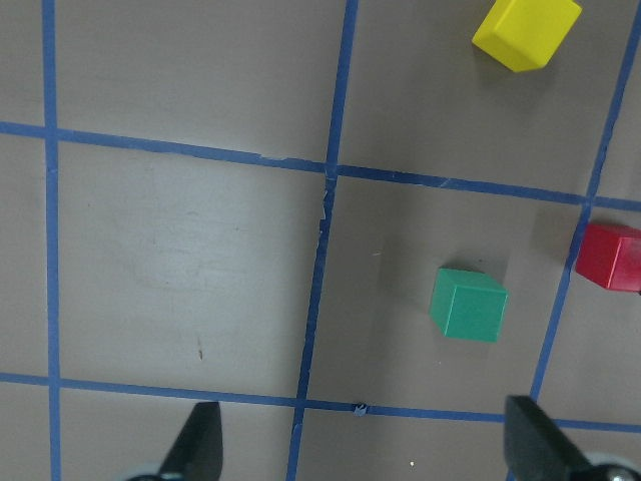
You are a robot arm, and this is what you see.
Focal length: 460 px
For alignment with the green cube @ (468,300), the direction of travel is right.
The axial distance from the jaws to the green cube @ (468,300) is 23.8cm.
